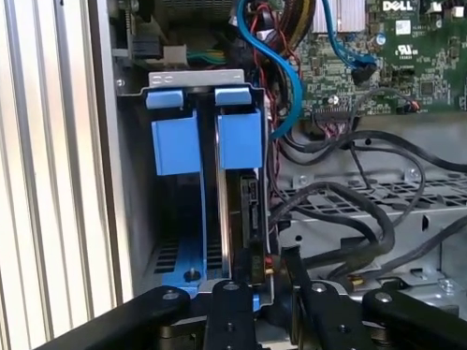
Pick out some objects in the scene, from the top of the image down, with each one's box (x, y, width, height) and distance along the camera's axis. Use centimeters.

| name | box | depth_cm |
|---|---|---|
| black cable | [264, 62, 25, 47] | 24.7 |
| black cable | [348, 87, 68, 44] | 31.5 |
| black cable | [282, 132, 52, 21] | 31.6 |
| black cable | [267, 147, 111, 96] | 25.1 |
| black cable | [269, 182, 126, 76] | 27.8 |

